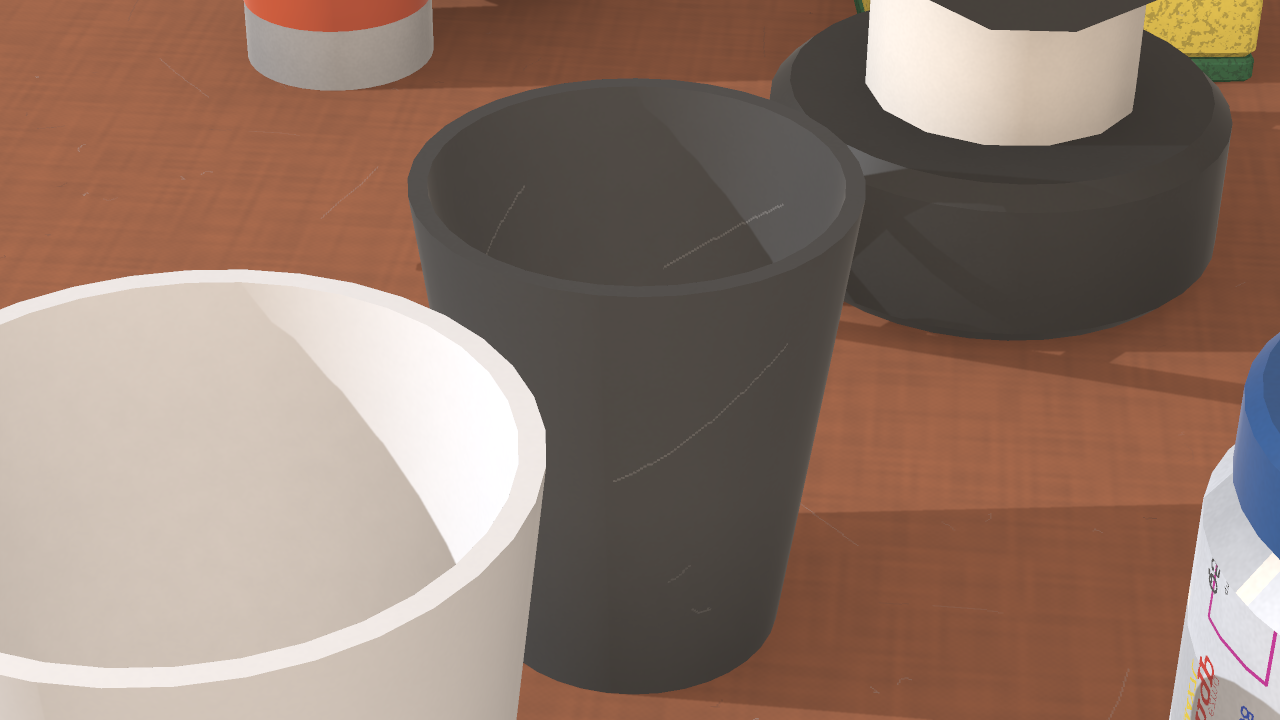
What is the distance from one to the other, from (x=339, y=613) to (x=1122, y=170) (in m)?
0.22

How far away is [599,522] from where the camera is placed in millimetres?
391

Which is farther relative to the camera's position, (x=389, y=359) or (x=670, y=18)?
(x=670, y=18)

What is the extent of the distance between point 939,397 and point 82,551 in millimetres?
215

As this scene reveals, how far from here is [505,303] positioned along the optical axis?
371 mm

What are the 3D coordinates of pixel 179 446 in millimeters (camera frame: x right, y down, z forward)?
(-57, 11, 316)

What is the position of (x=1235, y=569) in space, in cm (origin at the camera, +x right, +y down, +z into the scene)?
(7.4, 2.6, 31.9)

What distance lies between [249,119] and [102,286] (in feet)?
0.93

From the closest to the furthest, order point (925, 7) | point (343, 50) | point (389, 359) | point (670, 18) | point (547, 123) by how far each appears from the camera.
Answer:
point (389, 359) → point (547, 123) → point (925, 7) → point (343, 50) → point (670, 18)

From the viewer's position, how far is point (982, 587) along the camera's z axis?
44.0 centimetres

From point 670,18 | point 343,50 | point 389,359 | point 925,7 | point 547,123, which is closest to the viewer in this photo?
point 389,359

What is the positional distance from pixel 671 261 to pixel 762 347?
59mm

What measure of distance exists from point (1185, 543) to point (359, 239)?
187mm

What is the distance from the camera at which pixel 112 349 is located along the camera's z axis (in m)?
0.31

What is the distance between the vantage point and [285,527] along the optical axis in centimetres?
32.2

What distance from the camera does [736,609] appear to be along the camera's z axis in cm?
41.1

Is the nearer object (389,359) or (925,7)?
(389,359)

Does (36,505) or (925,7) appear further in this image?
(925,7)

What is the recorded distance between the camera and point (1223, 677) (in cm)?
32.3

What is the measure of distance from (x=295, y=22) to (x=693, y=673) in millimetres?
234

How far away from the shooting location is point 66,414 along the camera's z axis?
30.8 cm

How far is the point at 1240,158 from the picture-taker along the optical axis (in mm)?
574

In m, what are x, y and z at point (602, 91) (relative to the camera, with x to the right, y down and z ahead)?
(-0.006, -0.044, 0.419)
